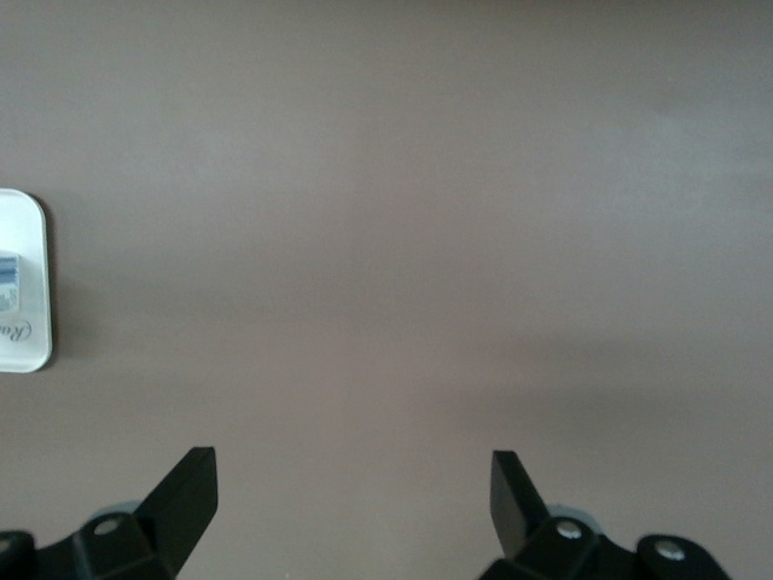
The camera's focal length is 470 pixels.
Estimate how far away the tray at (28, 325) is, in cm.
56.8
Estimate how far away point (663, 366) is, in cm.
57.0
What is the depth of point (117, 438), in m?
0.587
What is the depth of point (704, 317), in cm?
56.2
